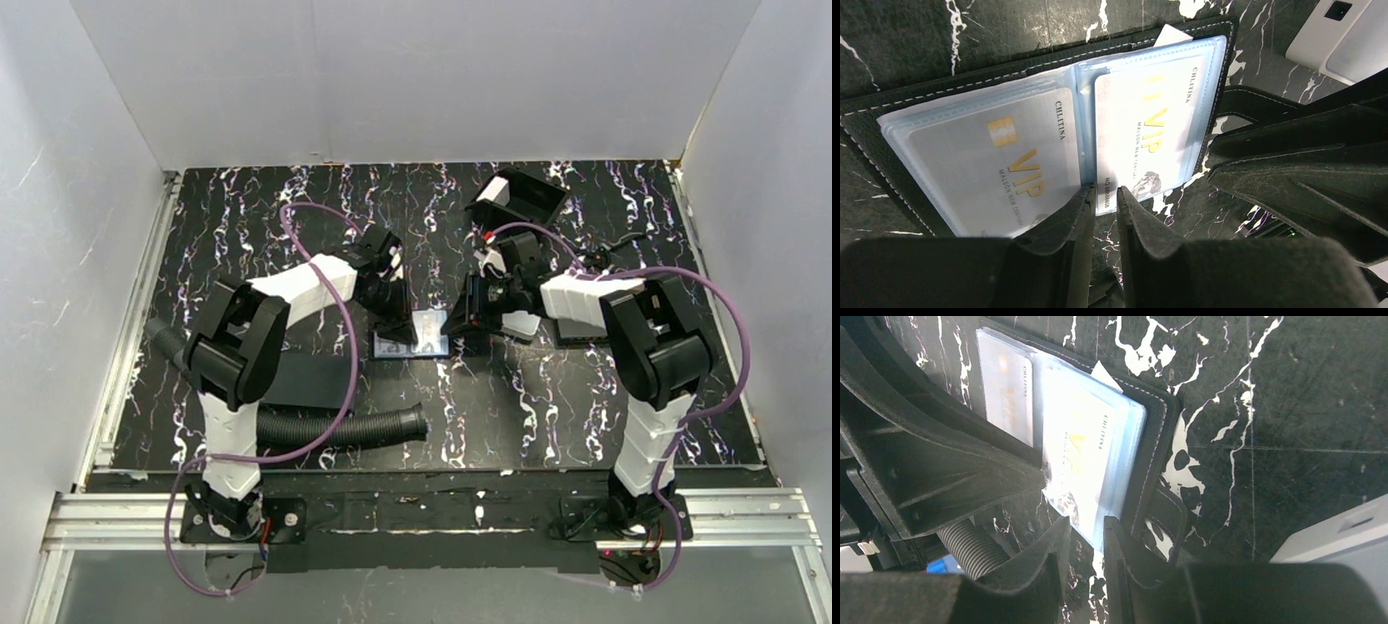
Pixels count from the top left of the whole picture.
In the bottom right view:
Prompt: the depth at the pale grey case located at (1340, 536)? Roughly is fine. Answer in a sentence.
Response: Along the camera's viewing axis, the pale grey case located at (1340, 536) is 3 inches out.

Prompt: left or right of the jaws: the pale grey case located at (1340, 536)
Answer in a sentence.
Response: Horizontally, the pale grey case located at (1340, 536) is offset from the gripper to the right.

